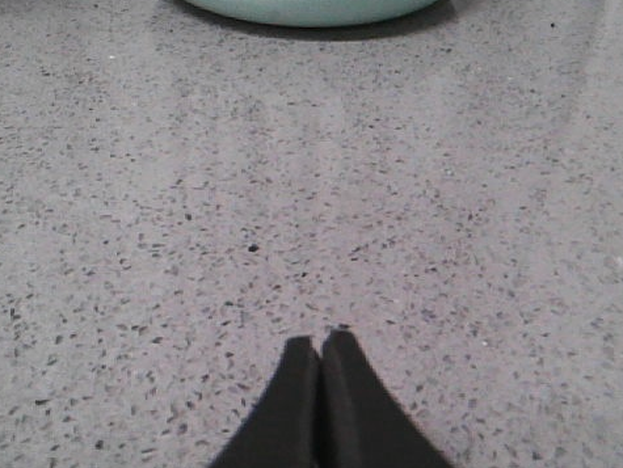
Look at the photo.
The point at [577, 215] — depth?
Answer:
around 222 millimetres
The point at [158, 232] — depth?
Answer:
around 212 millimetres
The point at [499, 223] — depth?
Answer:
around 218 millimetres
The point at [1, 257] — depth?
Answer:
around 202 millimetres
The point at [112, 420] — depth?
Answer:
around 158 millimetres
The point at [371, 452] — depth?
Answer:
around 77 millimetres
